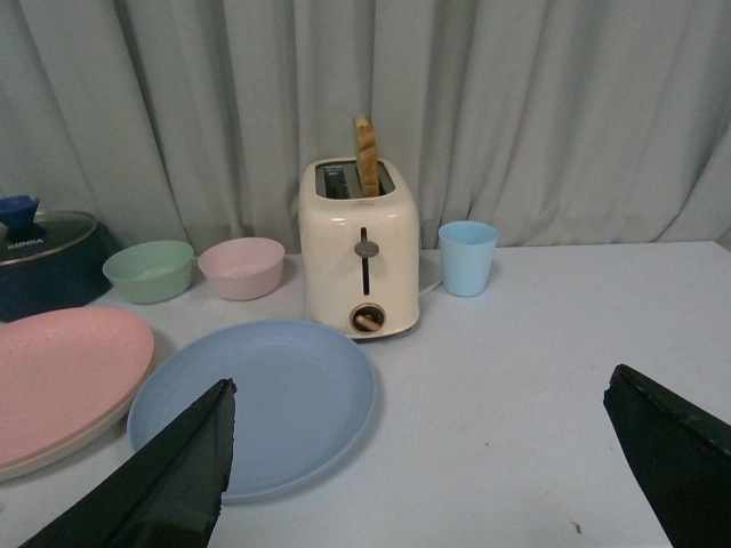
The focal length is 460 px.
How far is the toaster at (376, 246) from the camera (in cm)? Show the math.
Real span ~ 12.7 cm
Edges: (302, 252), (419, 243)
Apparent span = sqrt((419 - 302)**2 + (252 - 243)**2) = 117 px
Depth = focal length * real span / apparent span = 460 * 12.7 / 117 = 49.9 cm
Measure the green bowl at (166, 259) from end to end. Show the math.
Real span ~ 11.4 cm
Edges: (103, 272), (192, 272)
Apparent span = 192 - 103 = 89 px
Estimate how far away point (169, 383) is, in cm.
45.7
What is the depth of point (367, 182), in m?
0.519
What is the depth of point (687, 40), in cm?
55.9
